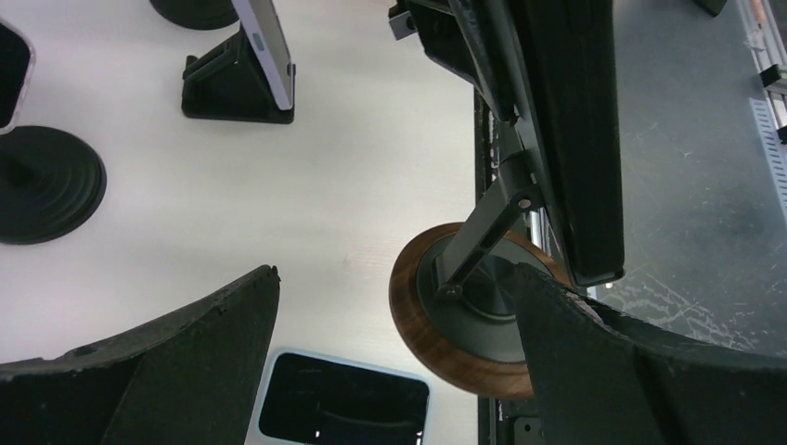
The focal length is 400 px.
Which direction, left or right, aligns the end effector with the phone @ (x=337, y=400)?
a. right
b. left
b.
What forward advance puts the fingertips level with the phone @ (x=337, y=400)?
2.4cm.
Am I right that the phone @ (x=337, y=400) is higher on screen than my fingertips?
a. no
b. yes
a.
